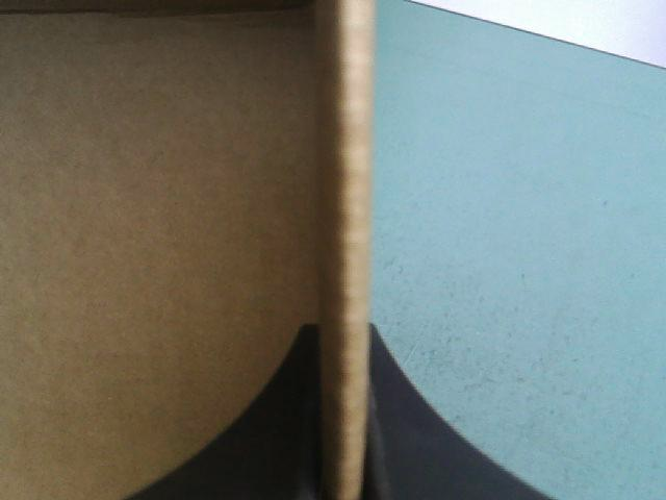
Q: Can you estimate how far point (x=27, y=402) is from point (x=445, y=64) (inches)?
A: 14.9 inches
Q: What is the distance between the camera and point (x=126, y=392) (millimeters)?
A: 190 millimeters
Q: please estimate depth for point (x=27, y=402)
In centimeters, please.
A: 19.3 centimeters
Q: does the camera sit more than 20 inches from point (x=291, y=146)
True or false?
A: false
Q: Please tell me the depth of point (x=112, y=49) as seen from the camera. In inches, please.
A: 6.9 inches
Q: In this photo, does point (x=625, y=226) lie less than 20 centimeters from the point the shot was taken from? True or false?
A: false
